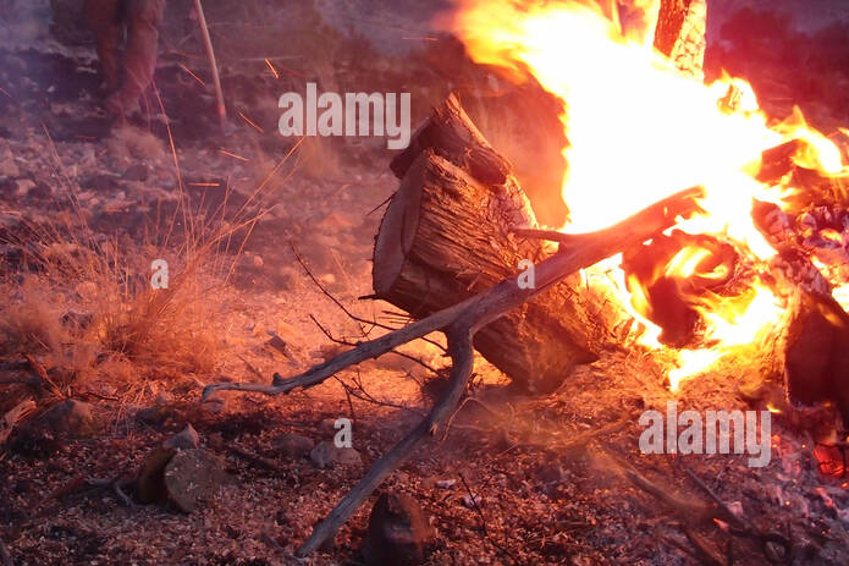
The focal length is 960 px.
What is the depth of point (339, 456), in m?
3.46
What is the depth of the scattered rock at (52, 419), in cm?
353.9
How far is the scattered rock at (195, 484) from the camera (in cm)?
317.4
